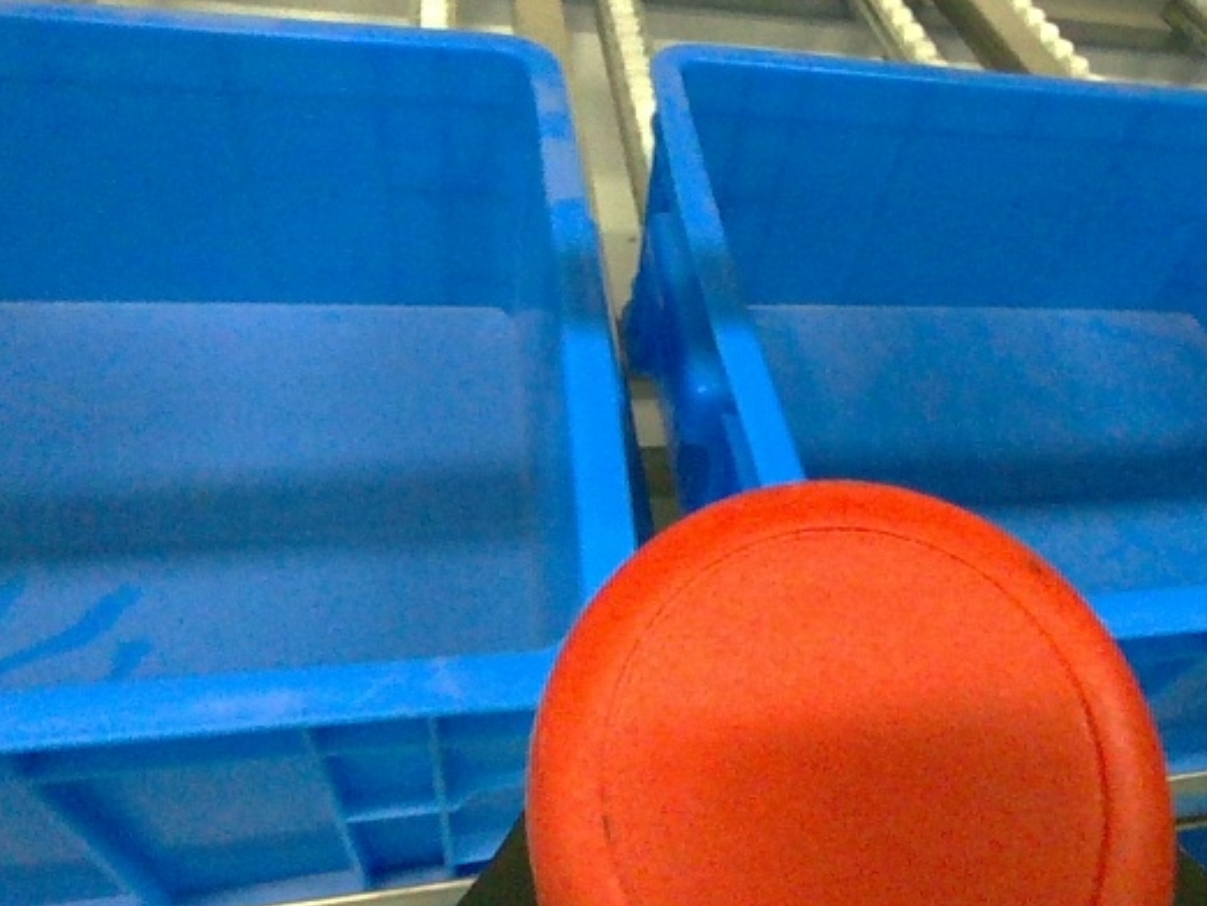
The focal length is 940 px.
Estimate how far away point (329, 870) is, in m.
0.302
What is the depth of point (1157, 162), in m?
0.539
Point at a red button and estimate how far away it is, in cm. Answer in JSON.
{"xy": [852, 736], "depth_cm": 6.6}
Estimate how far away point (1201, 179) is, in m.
0.555
